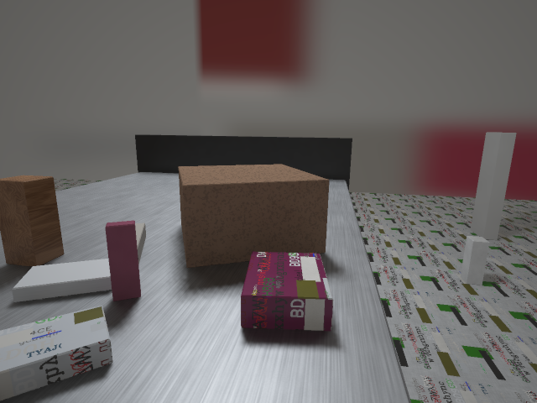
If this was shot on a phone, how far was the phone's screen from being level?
77 deg.

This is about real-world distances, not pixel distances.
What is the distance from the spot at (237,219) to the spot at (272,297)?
12 centimeters.

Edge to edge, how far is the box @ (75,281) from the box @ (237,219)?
6 centimeters.

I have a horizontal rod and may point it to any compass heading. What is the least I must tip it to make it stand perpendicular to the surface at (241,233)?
0 deg.

